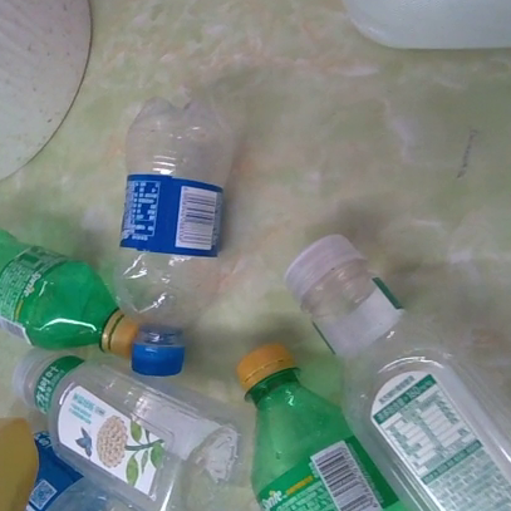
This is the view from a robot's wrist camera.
Tapping the white-capped bottle near column 419, row 411 on its right side as the camera sees it: will that move the white-capped bottle near column 419, row 411 away from the green bottle near column 43, row 295?
no

If a lamp at the camera lit two equally pale objects, which would get less light, the green bottle near column 43, row 295 or the white-capped bottle near column 419, row 411?
the green bottle

For a person standing opposite the camera and facing it, which side of the green bottle near column 43, row 295 is the white-capped bottle near column 419, row 411 on from their point of view, left or right?
left

If the only one of the green bottle near column 43, row 295 and the white-capped bottle near column 419, row 411 left unmoved is the one nearest the lens, is the white-capped bottle near column 419, row 411 left unmoved?
yes

